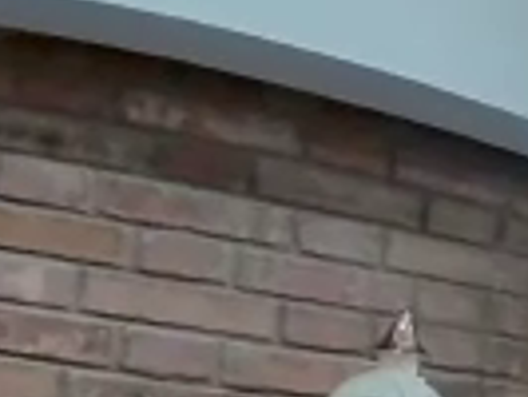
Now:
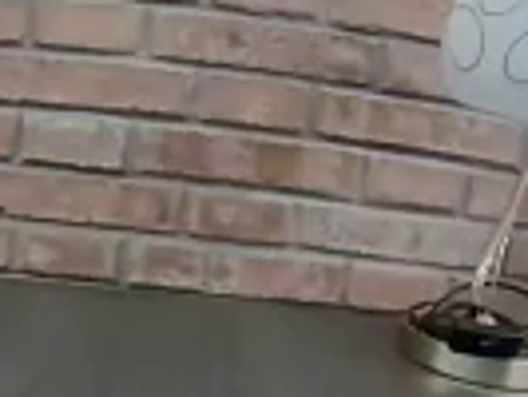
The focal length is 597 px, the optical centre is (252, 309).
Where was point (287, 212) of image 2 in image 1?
out of view
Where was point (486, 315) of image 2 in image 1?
out of view
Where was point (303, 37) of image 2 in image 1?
out of view
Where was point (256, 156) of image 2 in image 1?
out of view
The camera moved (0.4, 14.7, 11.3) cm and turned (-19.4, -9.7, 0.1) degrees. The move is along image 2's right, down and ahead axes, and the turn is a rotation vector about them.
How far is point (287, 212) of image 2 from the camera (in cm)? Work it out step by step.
Match in image 1: out of view, so can't triangulate
Depth by eye ~ 63.0 cm
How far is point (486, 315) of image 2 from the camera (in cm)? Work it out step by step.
Match in image 1: out of view, so can't triangulate
Depth by eye ~ 52.9 cm
